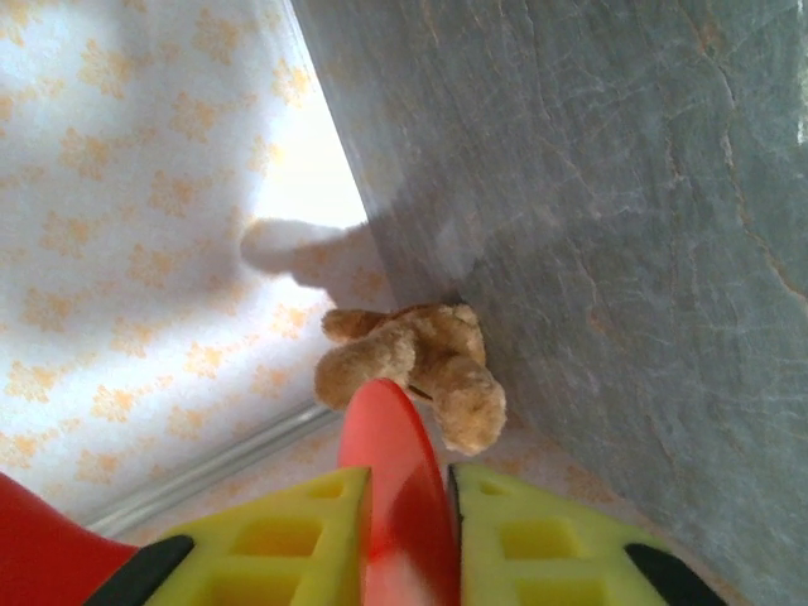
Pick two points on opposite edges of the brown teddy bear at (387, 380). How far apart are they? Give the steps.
Real size ≈ 14.9 cm
Edges: (314, 380), (494, 380)
Apparent size = 494 − 314 = 180 px
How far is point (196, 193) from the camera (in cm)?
60.7
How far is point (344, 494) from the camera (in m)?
0.08
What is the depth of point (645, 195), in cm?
24.2
